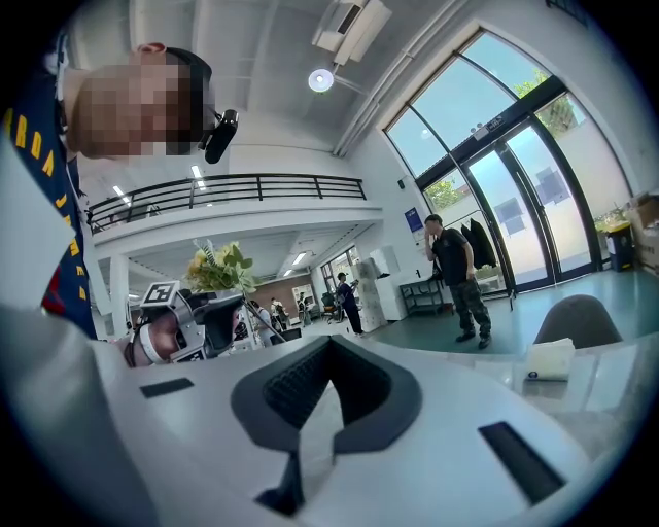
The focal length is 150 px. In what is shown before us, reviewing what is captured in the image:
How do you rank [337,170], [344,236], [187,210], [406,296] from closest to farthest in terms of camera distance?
[187,210], [406,296], [337,170], [344,236]

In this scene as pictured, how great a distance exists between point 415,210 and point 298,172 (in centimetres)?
287.7

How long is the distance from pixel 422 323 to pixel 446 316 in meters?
0.47

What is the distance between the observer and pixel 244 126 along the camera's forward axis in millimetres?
3012

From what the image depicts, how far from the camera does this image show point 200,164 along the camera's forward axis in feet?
11.60

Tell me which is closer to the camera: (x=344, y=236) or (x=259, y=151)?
(x=259, y=151)

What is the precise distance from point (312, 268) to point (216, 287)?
235.25 inches

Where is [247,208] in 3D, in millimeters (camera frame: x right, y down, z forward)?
(-1399, -854, 2397)

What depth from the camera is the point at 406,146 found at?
3.03 metres

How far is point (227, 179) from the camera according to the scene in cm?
266.1

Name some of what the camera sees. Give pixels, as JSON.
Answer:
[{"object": "person", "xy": [453, 273]}]

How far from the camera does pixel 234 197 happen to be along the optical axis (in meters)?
2.64

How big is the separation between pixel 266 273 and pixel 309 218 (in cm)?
376.2

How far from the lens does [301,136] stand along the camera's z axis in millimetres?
3724

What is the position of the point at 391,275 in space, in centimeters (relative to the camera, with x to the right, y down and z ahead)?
(141.7, 38.5, 340.3)

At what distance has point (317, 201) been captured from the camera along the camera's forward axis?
303.8 centimetres

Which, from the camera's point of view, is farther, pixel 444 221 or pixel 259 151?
pixel 259 151

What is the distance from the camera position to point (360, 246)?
15.698 ft
